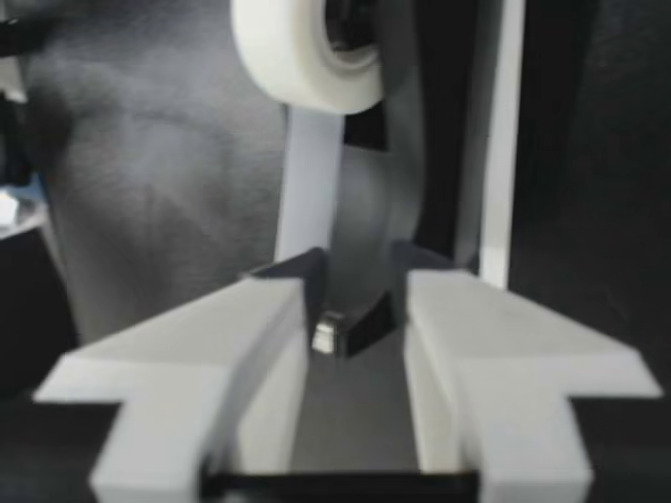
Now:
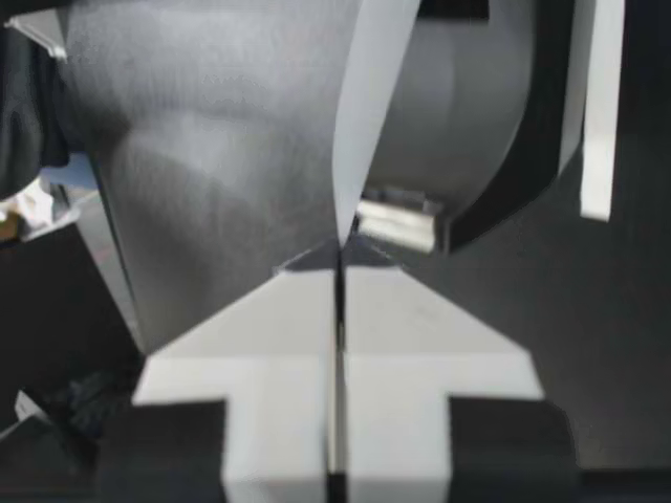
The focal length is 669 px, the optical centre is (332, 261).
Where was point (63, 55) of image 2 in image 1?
[20, 97]
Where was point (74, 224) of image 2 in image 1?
[38, 228]
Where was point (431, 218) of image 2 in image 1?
[332, 325]
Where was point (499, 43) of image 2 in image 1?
[397, 174]
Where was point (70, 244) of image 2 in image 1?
[33, 249]
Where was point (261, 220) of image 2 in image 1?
[204, 275]
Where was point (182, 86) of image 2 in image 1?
[134, 145]
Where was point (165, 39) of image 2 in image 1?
[119, 100]
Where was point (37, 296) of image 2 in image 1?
out of view
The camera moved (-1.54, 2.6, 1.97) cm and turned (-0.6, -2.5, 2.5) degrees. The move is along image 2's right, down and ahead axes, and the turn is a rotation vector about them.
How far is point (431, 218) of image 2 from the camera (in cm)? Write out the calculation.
Match in image 1: (332, 325)
Lens distortion: small
With the camera's turn undone = (332, 325) rotated by (0.6, 2.5, -2.5) degrees = (364, 317)
Shift in y = 317 - 218 = 99 px
Pixels from centre = 317 - 261 = 56 px
Depth = (focal length * move down - pixels from centre * move ahead) / shift = (669 * 2.6 - 56 * 1.97) / 99 = (1739.4 - 110.32) / 99 = 1629.08 / 99 = 16.5 cm
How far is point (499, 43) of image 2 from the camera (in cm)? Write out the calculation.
Match in image 1: (397, 174)
Lens distortion: small
With the camera's turn undone = (397, 174) rotated by (0.6, 2.5, -2.5) degrees = (423, 163)
Shift in y = 163 - 43 = 120 px
Pixels from centre = 163 - 261 = -98 px
Depth = (focal length * move down - pixels from centre * move ahead) / shift = (669 * 2.6 - (-98) * 1.97) / 120 = (1739.4 - (-193.06)) / 120 = 1932.46 / 120 = 16.1 cm
